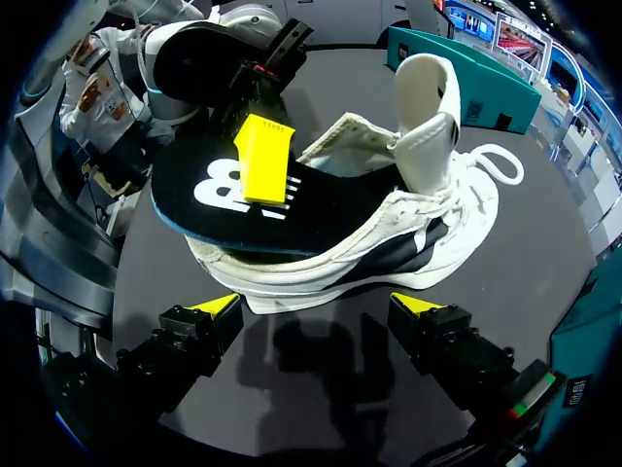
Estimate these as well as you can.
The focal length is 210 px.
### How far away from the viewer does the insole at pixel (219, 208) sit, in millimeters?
roughly 78 mm

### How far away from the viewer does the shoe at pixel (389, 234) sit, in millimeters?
roughly 101 mm

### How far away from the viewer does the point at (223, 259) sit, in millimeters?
roughly 102 mm

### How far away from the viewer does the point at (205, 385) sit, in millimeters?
roughly 136 mm

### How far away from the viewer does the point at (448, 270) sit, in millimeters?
roughly 155 mm

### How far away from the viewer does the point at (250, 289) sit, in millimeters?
roughly 117 mm

